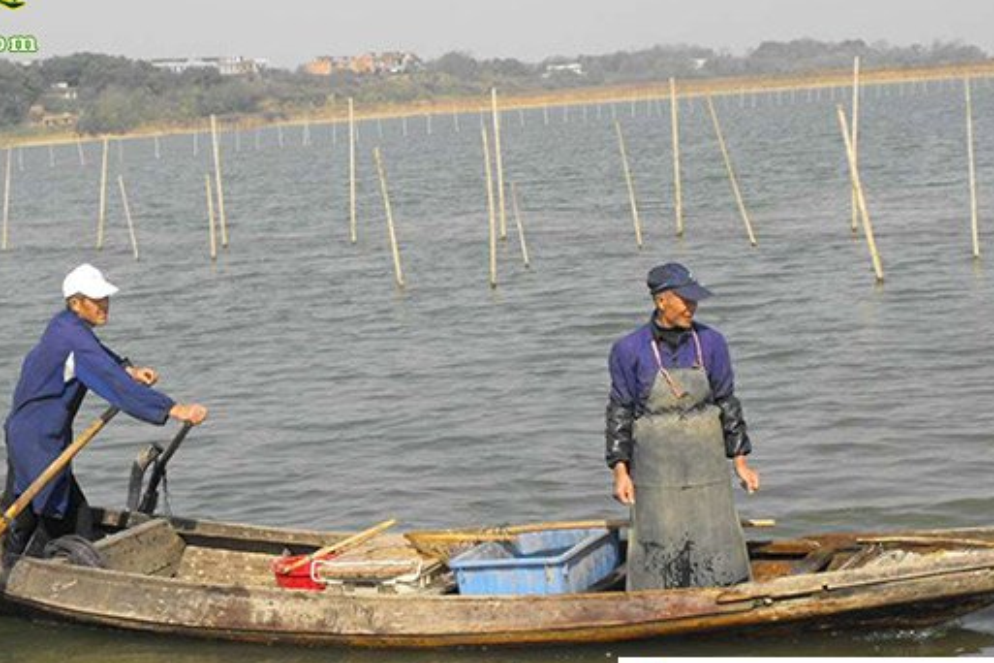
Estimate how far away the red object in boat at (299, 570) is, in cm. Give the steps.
Endpoints: (275, 583), (325, 583)
True size ~ 26.7 cm
Apparent size = 325 - 275 = 50 px
Focal length ~ 1770 px
Depth = focal length * true size / apparent size = 1770 * 26.7 / 50 = 945.2 cm
